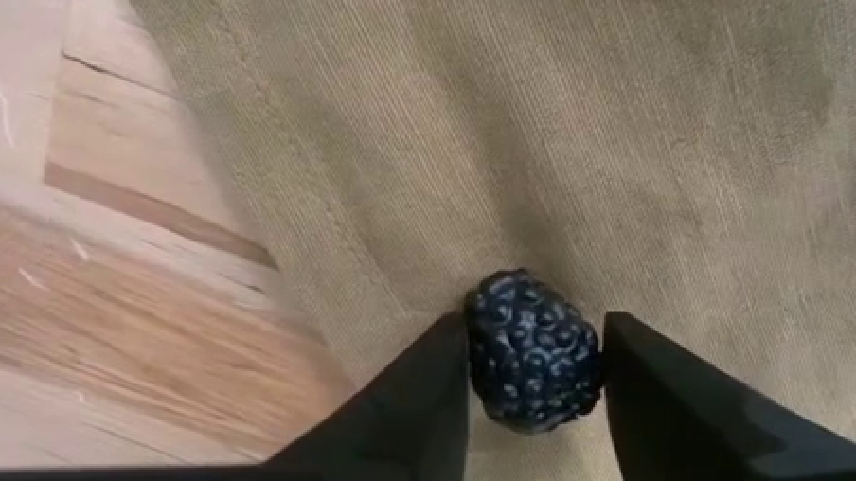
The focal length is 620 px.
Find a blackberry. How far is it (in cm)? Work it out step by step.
Position in the image: (533, 349)
Opposite edges: (525, 270), (543, 430)
Span in pixels = sqrt((543 - 525)^2 + (430 - 270)^2) = 161 px
Actual span ≈ 2.6 cm
Distance from the camera = focal length * actual span / span in pixels = 620 * 2.6 / 161 = 10.0 cm
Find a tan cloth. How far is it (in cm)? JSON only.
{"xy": [699, 101], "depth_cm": 9.3}
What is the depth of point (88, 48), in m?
0.099
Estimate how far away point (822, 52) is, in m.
0.093
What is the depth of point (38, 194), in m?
0.108
